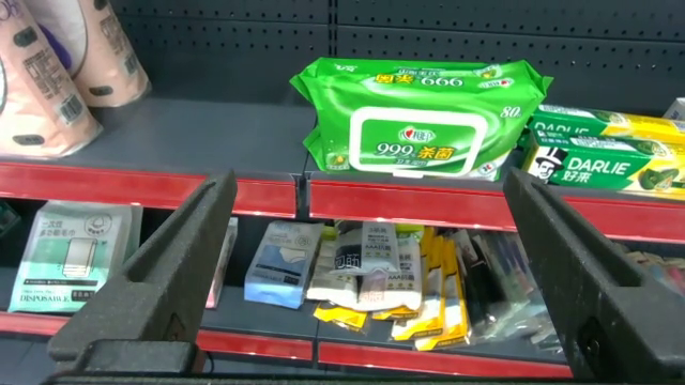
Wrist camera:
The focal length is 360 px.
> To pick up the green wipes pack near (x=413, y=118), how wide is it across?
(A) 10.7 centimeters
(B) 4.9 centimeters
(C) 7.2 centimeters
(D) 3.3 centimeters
(A)
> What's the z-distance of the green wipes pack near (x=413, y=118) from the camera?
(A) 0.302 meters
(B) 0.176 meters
(A)
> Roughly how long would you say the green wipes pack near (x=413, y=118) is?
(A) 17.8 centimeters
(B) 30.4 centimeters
(A)
